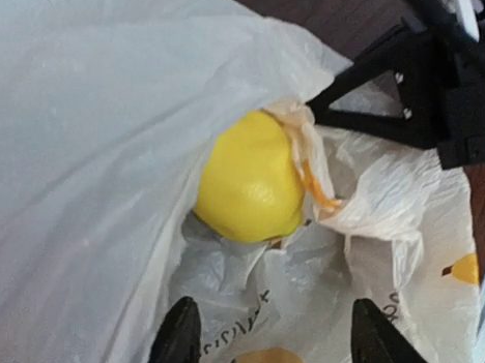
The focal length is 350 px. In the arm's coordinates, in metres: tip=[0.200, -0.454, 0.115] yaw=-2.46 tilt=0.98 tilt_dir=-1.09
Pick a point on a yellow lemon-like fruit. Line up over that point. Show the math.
Yellow lemon-like fruit: at (250, 187)
Where the gripper would land: (225, 315)
Error right in the picture ≈ 0.002 m
Error up in the picture ≈ 0.059 m
Picture right, in the arm's axes = (cos(yaw), sin(yaw)) = (cos(-2.46), sin(-2.46)) = (-0.777, -0.630)
Picture up, in the arm's axes = (-sin(yaw), cos(yaw)) = (0.630, -0.777)
Move = error right × picture right + error up × picture up = 0.002 × (-0.777, -0.630) + 0.059 × (0.630, -0.777) = (0.036, -0.047) m
Goal = tip + move = (0.200, -0.454) + (0.036, -0.047) = (0.236, -0.501) m
Length of the move = √(0.036² + (-0.047)²) = 0.059 m
Already lined up (within 0.02 m)? 0.059 ≥ 0.02, so no
